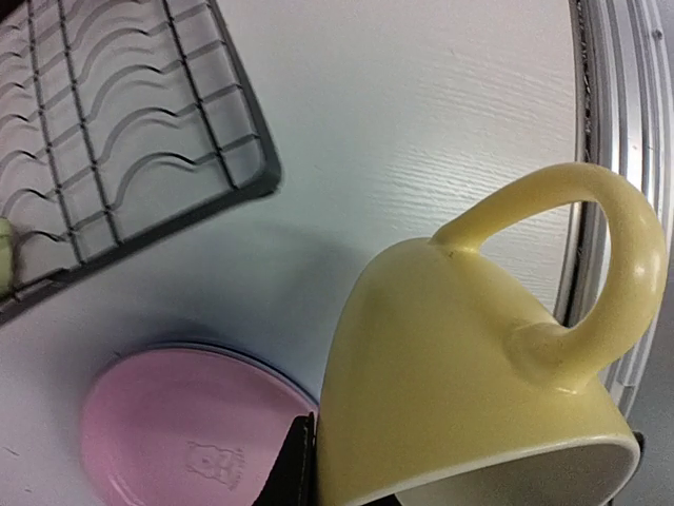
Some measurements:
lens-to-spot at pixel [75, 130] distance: 22.2 cm
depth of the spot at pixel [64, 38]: 21.7 cm
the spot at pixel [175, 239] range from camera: 24.0 cm
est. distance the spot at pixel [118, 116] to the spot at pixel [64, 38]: 11.2 cm
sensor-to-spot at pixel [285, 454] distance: 7.1 cm
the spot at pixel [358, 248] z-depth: 23.8 cm
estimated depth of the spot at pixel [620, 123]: 21.6 cm
